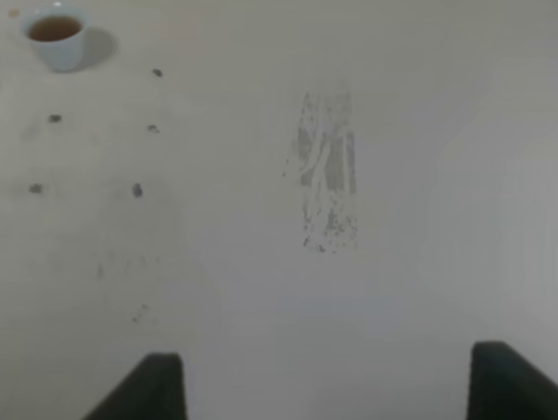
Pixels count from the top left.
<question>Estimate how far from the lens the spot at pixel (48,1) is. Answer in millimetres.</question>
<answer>624 mm.</answer>
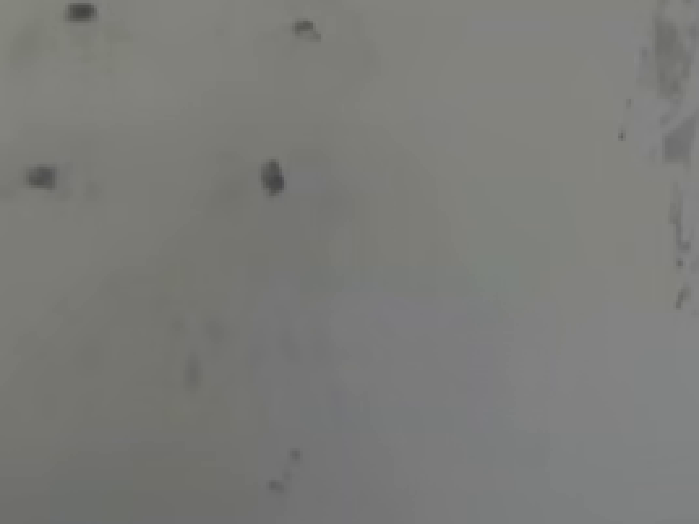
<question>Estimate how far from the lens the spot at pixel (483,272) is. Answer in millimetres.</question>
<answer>454 mm.</answer>
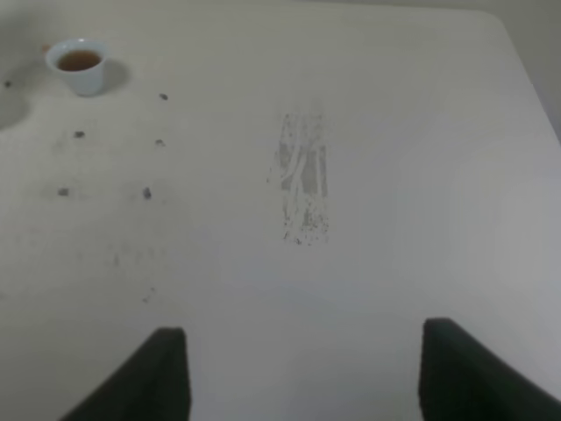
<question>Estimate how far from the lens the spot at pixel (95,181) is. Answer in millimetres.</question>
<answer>475 mm.</answer>
